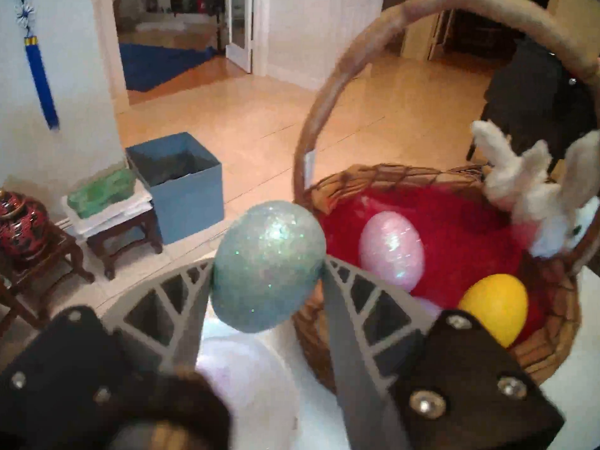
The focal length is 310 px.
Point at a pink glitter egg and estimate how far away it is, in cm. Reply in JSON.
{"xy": [391, 249], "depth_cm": 18.5}
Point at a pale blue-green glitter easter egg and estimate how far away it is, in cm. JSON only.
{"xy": [270, 255], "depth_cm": 10.4}
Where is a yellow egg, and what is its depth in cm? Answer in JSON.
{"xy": [494, 299], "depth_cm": 16.5}
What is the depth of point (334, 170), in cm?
192.8
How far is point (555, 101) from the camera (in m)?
0.90
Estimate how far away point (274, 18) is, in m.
3.09
